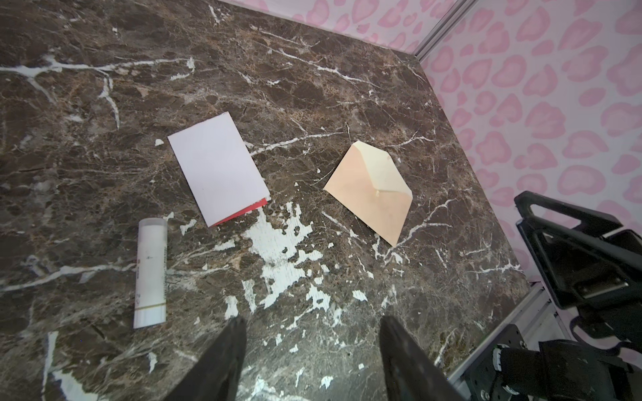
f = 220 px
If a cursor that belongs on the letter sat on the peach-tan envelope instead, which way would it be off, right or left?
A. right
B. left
A
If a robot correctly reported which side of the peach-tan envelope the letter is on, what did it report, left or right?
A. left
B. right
A
